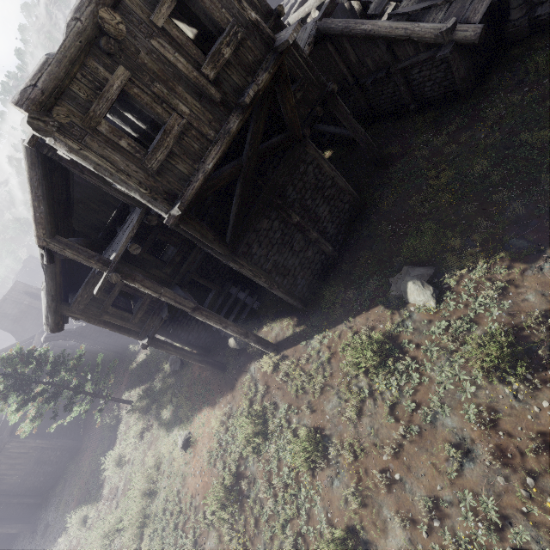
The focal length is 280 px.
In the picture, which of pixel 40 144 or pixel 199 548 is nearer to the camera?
pixel 40 144

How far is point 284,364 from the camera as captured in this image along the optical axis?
11.2 m

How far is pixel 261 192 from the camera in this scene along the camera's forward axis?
31.4 feet

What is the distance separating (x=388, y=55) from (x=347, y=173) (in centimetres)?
492

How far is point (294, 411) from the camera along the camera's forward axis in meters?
9.87

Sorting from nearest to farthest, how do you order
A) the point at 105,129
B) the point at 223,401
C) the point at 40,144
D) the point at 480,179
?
the point at 105,129, the point at 40,144, the point at 480,179, the point at 223,401

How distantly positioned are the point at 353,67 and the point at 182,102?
449 inches

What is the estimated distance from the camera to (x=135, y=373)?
70.8 ft

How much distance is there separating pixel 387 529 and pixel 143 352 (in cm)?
2101

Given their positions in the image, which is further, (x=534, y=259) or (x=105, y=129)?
(x=534, y=259)

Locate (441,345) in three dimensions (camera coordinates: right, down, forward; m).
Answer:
(4.46, 1.88, 7.37)

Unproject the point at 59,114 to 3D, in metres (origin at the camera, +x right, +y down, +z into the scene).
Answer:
(-3.84, -2.86, 4.91)

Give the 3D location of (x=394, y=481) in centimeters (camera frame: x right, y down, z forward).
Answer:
(293, 508, 676)

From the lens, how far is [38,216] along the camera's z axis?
675 centimetres

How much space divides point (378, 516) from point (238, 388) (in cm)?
720

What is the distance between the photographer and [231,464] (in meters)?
10.6

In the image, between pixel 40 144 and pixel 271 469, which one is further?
pixel 271 469

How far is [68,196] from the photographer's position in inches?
416

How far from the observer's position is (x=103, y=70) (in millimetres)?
5098

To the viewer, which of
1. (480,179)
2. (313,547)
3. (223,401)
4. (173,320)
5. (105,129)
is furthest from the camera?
(173,320)

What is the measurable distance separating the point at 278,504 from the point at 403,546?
3.80 m

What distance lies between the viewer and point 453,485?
19.5ft

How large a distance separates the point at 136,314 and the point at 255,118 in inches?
334
